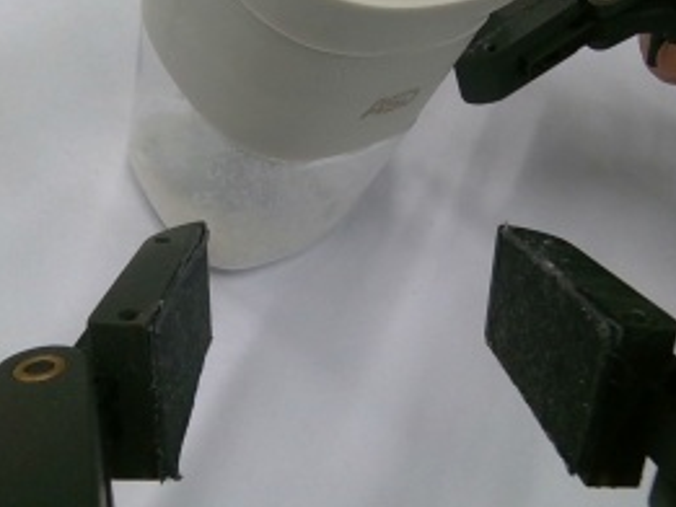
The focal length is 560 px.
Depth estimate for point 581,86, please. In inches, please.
The camera is 13.0 in from point 581,86.
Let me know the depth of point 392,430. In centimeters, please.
19.1 cm.
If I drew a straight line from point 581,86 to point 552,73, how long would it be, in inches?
0.7 in or so.
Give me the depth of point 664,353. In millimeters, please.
It's 73 mm away.
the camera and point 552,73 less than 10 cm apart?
No
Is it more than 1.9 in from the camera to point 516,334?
Yes
